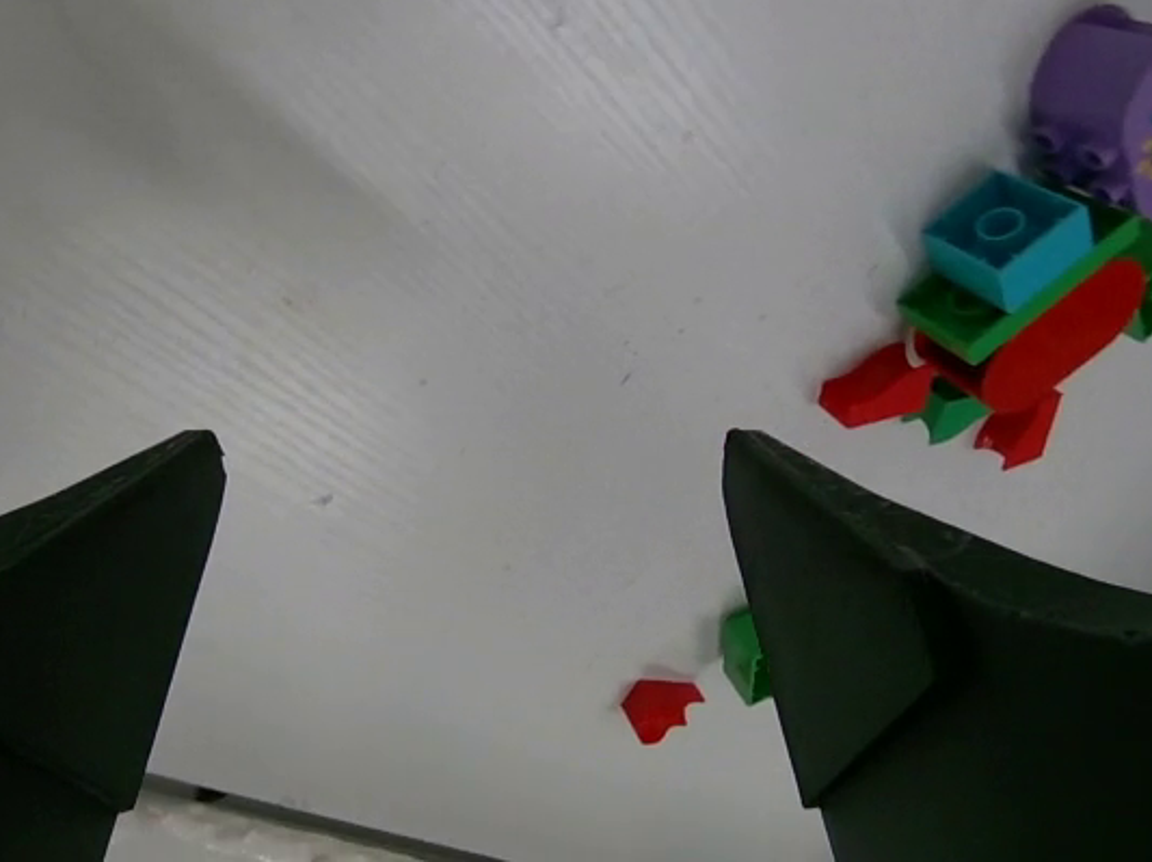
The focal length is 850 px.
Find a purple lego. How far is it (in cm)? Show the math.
Location: (1109, 74)
Edges: (1106, 7), (1106, 199)
Size in the image = 199 - 7 = 192 px
Physical size ≈ 5.5 cm
Distance = focal length · physical size / size in the image = 850 · 5.5 / 192 = 24.3 cm
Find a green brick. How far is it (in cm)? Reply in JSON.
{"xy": [947, 312], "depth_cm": 26.8}
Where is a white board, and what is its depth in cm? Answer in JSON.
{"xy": [472, 169], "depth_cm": 20.4}
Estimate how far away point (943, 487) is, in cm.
34.5
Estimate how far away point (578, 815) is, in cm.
38.0
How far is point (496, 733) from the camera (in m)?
0.325
